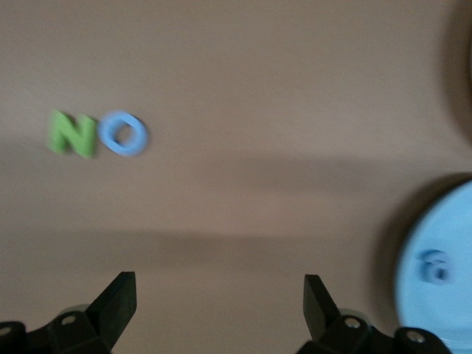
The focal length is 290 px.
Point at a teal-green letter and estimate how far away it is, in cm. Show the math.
Pixel: (66, 134)
Endpoints: (49, 130), (95, 138)
Span in pixels = √((95 − 49)² + (138 − 130)²) = 47 px
Physical span ≈ 3.6 cm
Depth = focal length × physical span ÷ span in pixels = 290 × 3.6 ÷ 47 = 22.2 cm
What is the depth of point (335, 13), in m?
0.241
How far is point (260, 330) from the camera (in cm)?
26.7
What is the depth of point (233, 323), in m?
0.263
